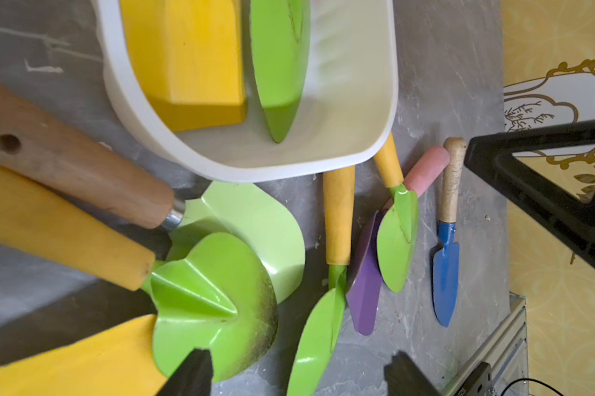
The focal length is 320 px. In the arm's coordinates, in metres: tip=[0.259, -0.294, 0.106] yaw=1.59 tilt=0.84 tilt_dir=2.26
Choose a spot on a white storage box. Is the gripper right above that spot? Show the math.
White storage box: at (345, 116)
Where the gripper would land: (189, 305)
Error right in the picture: about 0.105 m
Error up in the picture: about 0.099 m
Picture right, in the arm's axes = (cos(yaw), sin(yaw)) = (cos(1.59), sin(1.59)) = (-0.019, 1.000)
Picture up, in the arm's axes = (-sin(yaw), cos(yaw)) = (-1.000, -0.019)
Move = error right * picture right + error up * picture up = 0.105 * (-0.019, 1.000) + 0.099 * (-1.000, -0.019) = (-0.101, 0.103) m
New position = tip + move = (0.259, -0.294) + (-0.101, 0.103) = (0.158, -0.191) m
Length of the move = sqrt((-0.101)^2 + 0.103^2) = 0.144 m
Lined up (within 0.02 m)? 0.144 >= 0.02, so no
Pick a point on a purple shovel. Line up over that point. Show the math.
Purple shovel: at (370, 289)
Where the gripper would land: (189, 305)
Error right in the picture: about 0.168 m
Error up in the picture: about -0.027 m (as if seen from straight overhead; perspective puts the point's pixel above the landing spot)
Picture right, in the arm's axes = (cos(yaw), sin(yaw)) = (cos(1.59), sin(1.59)) = (-0.019, 1.000)
Picture up, in the arm's axes = (-sin(yaw), cos(yaw)) = (-1.000, -0.019)
Move = error right * picture right + error up * picture up = 0.168 * (-0.019, 1.000) + (-0.027) * (-1.000, -0.019) = (0.024, 0.169) m
New position = tip + move = (0.259, -0.294) + (0.024, 0.169) = (0.283, -0.125) m
Length of the move = sqrt(0.024^2 + 0.169^2) = 0.171 m
Already lined up (within 0.02 m)? 0.171 >= 0.02, so no
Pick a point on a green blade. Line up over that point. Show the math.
Green blade: at (395, 242)
Where the gripper would land: (189, 305)
Error right in the picture: about 0.188 m
Error up in the picture: about 0.010 m
Picture right, in the arm's axes = (cos(yaw), sin(yaw)) = (cos(1.59), sin(1.59)) = (-0.019, 1.000)
Picture up, in the arm's axes = (-sin(yaw), cos(yaw)) = (-1.000, -0.019)
Move = error right * picture right + error up * picture up = 0.188 * (-0.019, 1.000) + 0.010 * (-1.000, -0.019) = (-0.014, 0.188) m
New position = tip + move = (0.259, -0.294) + (-0.014, 0.188) = (0.245, -0.106) m
Length of the move = sqrt((-0.014)^2 + 0.188^2) = 0.189 m
Already lined up (within 0.02 m)? 0.189 >= 0.02, so no
